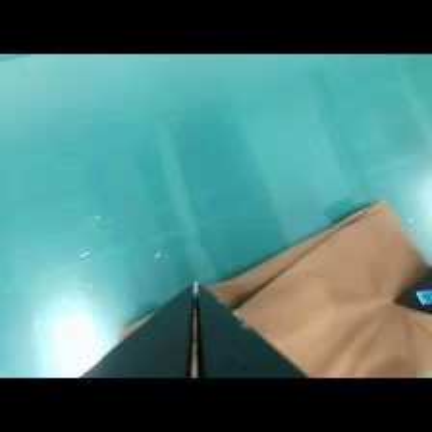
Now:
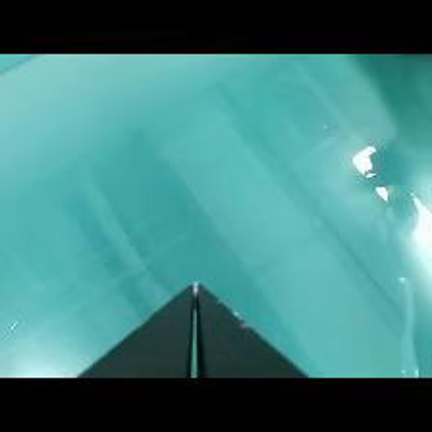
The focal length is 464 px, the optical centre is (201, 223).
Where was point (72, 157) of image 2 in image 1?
[243, 113]
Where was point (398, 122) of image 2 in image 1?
out of view
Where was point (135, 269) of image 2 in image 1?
[283, 237]
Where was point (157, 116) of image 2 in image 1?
[333, 94]
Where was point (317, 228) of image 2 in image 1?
out of view
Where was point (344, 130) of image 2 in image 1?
out of view
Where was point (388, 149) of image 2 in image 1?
out of view
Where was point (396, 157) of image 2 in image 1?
out of view
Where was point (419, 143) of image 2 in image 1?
out of view
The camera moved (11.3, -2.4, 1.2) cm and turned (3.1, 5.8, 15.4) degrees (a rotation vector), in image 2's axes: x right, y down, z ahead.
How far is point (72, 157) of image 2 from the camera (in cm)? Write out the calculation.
Match in image 1: (243, 113)
Lens distortion: small
With the camera's turn undone = (243, 113) rotated by (-3.1, -5.8, -15.4) degrees = (169, 138)
Parallax in x = 169 − 72 = 97 px
Pixels from centre = 169 − 201 = -32 px
Depth = (focal length × move right − pixels from centre × move ahead) / parallax = (464 × 11.3 − (-32) × 1.2) / 97 = (5243.2 − (-38.4)) / 97 = 5281.6 / 97 = 54.4 cm
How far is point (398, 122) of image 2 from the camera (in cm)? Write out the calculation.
Match in image 1: out of view, so can't triangulate
Depth by eye ≈ 57.6 cm
